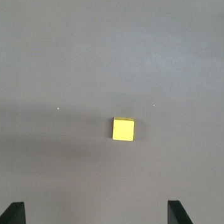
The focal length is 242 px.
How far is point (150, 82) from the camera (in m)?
0.608
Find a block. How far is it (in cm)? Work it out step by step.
Location: (123, 129)
Edge pixels: (122, 140), (124, 117)
Apparent size = √((124 - 122)² + (140 - 117)²) = 23 px
Physical size ≈ 5.6 cm
Distance from the camera = focal length · physical size / apparent size = 242 · 5.6 / 23 = 58.9 cm
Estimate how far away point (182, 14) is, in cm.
58.0
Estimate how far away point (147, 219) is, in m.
0.668
